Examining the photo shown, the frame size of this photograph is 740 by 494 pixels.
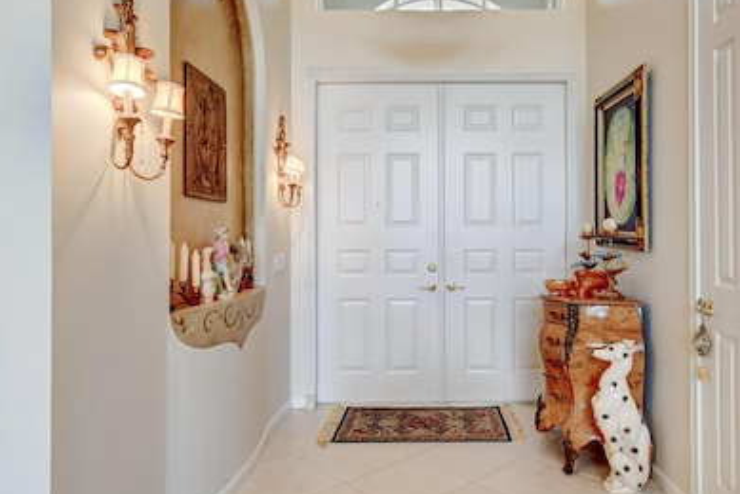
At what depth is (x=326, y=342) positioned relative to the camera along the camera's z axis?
3936mm

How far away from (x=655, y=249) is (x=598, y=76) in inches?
57.6

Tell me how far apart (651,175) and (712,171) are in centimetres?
55

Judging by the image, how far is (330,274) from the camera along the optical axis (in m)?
3.92

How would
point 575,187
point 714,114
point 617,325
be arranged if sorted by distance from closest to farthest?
point 714,114 < point 617,325 < point 575,187

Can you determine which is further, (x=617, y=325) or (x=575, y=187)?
(x=575, y=187)

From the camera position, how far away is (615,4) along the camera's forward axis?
9.69ft

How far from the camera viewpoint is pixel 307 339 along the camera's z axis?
3.89 meters

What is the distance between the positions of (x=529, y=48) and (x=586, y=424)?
8.69 ft

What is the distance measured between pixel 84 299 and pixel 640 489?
256cm

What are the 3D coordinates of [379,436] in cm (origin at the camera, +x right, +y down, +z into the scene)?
(9, 120, 330)

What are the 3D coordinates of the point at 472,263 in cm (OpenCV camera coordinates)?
(80, 12, 378)

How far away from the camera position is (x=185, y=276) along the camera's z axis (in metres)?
2.48

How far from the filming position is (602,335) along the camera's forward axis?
8.25ft

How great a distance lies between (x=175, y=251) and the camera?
96.5 inches

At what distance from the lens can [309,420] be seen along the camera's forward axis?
11.9 feet

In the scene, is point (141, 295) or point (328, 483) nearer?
point (141, 295)

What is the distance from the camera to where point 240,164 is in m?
3.11

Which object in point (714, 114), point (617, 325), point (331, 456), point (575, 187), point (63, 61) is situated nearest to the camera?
point (63, 61)

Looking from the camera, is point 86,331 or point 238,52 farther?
point 238,52

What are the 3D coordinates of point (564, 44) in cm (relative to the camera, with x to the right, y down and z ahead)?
(147, -153, 358)

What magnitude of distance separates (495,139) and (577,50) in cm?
90

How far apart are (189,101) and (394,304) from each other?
6.80 ft
